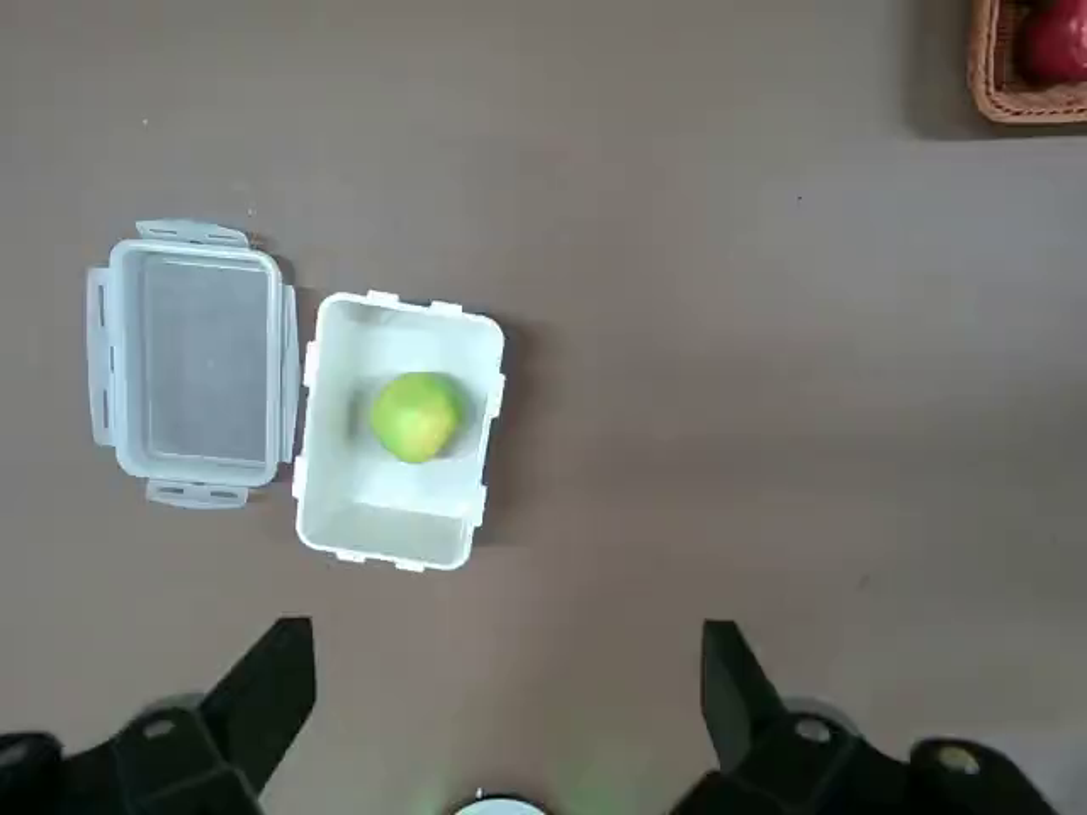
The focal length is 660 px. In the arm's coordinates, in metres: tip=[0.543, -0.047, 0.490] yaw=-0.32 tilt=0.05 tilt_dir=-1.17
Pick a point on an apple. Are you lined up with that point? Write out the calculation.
Apple: at (416, 411)
Where the gripper would land: (529, 386)
Offset right in the image ≈ -0.098 m
Offset up in the image ≈ -0.015 m
Image right, in the arm's axes = (cos(yaw), sin(yaw)) = (cos(-0.32), sin(-0.32)) = (0.949, -0.315)
Image up, in the arm's axes = (-sin(yaw), cos(yaw)) = (0.315, 0.949)
Move = offset right * image right + offset up * image up = -0.098 * (0.949, -0.315) + (-0.015) * (0.315, 0.949) = (-0.098, 0.017) m
Target = tip + move = (0.543, -0.047) + (-0.098, 0.017) = (0.445, -0.030) m
Distance to move = sqrt((-0.098)^2 + 0.017^2) = 0.099 m
Lined up (within 0.02 m)? 0.099 >= 0.02, so no
